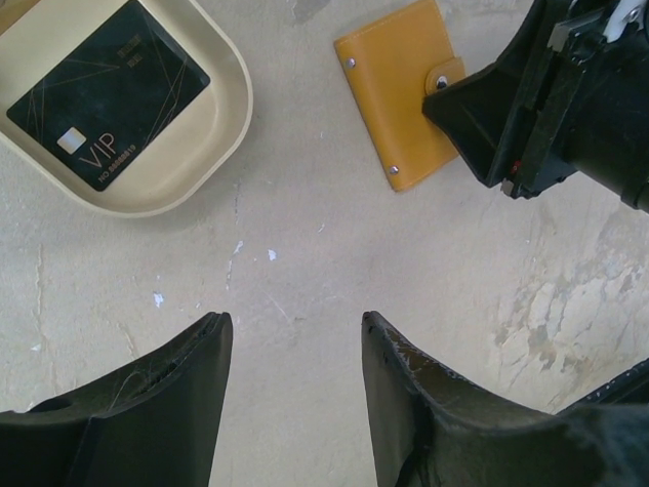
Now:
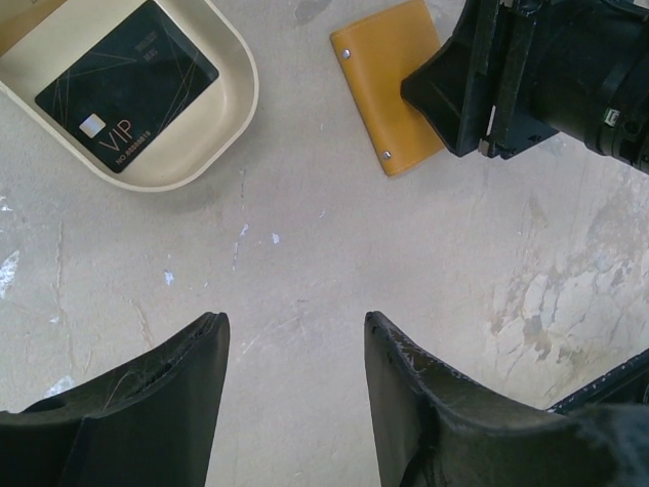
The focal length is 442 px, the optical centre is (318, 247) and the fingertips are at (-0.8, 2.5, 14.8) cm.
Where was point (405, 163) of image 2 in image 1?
[413, 178]
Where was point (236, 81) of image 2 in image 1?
[228, 91]
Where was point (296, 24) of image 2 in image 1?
[295, 22]
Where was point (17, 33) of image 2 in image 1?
out of view
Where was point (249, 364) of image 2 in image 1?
[244, 386]
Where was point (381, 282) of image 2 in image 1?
[382, 296]
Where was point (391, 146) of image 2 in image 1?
[398, 159]
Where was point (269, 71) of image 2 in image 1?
[264, 75]
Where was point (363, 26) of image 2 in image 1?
[371, 31]
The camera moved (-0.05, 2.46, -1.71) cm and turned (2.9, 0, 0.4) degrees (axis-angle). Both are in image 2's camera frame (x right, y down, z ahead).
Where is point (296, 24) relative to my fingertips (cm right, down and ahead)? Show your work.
In image 1: (295, 22)
Lens distortion: small
Corrected for the turn = (295, 22) rotated by (-2.9, 0, -0.4) degrees = (294, 50)
Disparity in y = 50 - 24 = 26 px
Pixels from centre = 50 - 247 = -197 px
Depth = (focal length * move down - pixels from centre * move ahead) / disparity = (442 * 2.46 - (-197) * (-1.71)) / 26 = (1087.32 - 336.87) / 26 = 750.45 / 26 = 28.9 cm
Right of the camera ≈ -1.4 cm
Down from the camera ≈ -14.7 cm
From the fingertips = (right, down, depth) - fingertips = (-1.4, -14.7, 28.9) - (-0.8, 2.5, 14.8) = (-0.6, -17.2, 14.1) cm
Would the fingertips close on that exact spot? no
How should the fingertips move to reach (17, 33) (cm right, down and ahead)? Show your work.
In image 1: out of view, so can't triangulate
Depth ≈ 21.3 cm
Right of the camera ≈ -14.7 cm
Down from the camera ≈ -10.5 cm
From the fingertips = (right, down, depth) - fingertips = (-14.7, -10.5, 21.3) - (-0.8, 2.5, 14.8) = (-13.9, -13.0, 6.5) cm
Would the fingertips close on that exact spot? no
